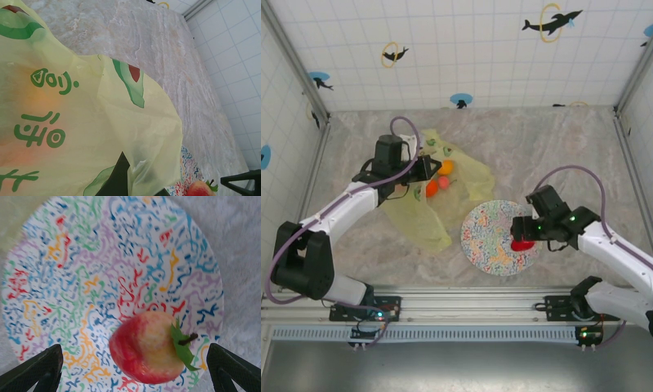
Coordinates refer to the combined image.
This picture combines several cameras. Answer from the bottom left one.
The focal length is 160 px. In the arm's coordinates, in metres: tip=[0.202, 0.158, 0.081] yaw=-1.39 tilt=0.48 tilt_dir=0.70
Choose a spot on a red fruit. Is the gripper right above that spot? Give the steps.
Red fruit: pixel (148, 353)
Spot straight below the gripper: (142, 341)
Error right in the image ≈ 0.005 m
Error up in the image ≈ -0.008 m
Image right, in the arm's axes = (cos(yaw), sin(yaw)) = (cos(-1.39), sin(-1.39)) = (0.180, -0.984)
Image up, in the arm's axes = (-sin(yaw), cos(yaw)) = (0.984, 0.180)
Move = error right * image right + error up * image up = 0.005 * (0.180, -0.984) + (-0.008) * (0.984, 0.180) = (-0.007, -0.006) m
Goal = tip + move = (0.202, 0.158) + (-0.007, -0.006) = (0.195, 0.152) m
Distance to move = sqrt((-0.007)^2 + (-0.006)^2) = 0.009 m
Lined up (within 0.02 m)? 0.009 < 0.02, so yes
